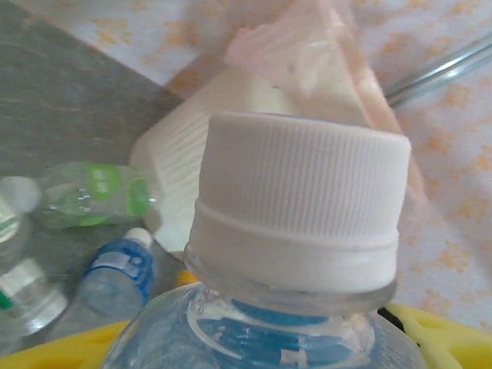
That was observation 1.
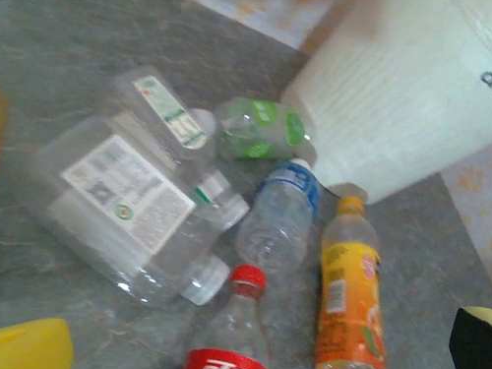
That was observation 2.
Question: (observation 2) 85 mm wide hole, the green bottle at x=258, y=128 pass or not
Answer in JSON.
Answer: {"estimate": true}

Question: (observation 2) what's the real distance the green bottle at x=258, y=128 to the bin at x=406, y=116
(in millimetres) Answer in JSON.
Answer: {"estimate_mm": 159}

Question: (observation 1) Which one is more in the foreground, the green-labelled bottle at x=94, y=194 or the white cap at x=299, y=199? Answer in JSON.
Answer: {"estimate": "white cap"}

